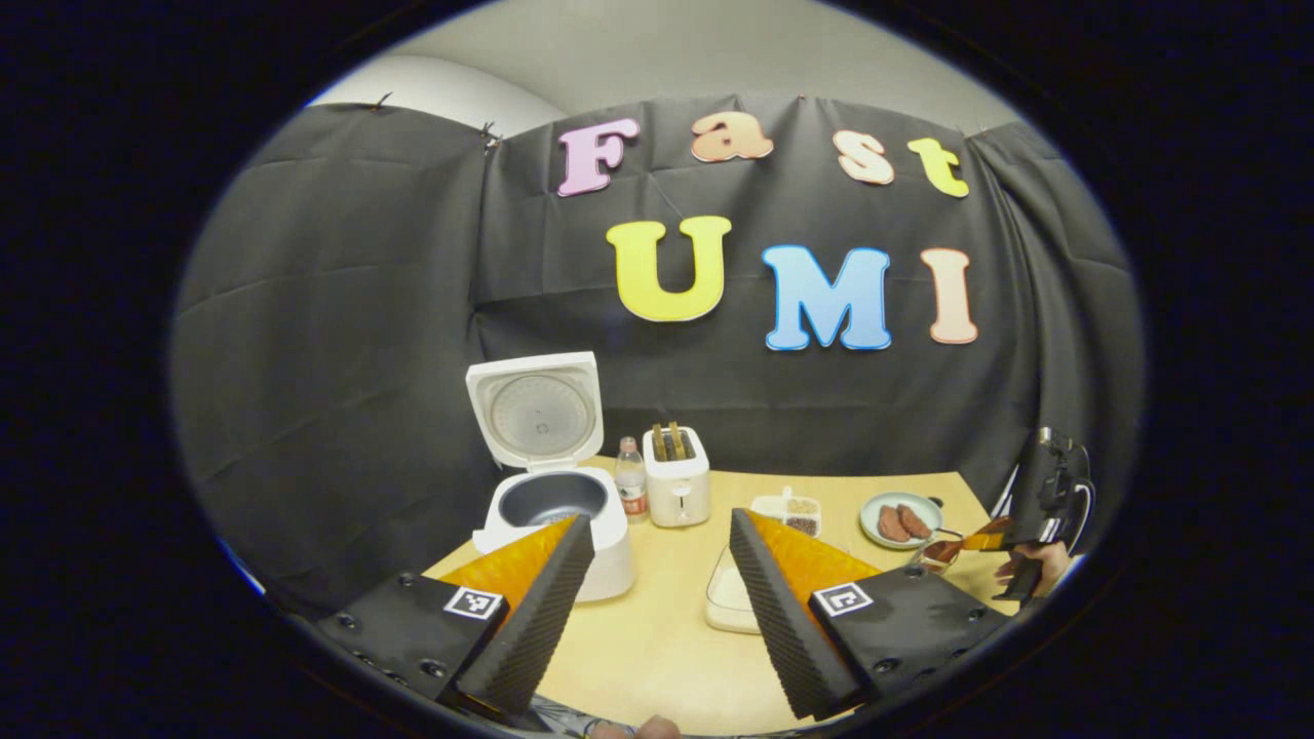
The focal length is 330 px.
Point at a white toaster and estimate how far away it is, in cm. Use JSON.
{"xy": [677, 471], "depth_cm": 63.1}
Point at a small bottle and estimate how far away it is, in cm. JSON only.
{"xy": [630, 477], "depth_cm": 66.2}
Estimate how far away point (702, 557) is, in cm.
55.0
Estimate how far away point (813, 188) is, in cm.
70.3
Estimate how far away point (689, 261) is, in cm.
87.2
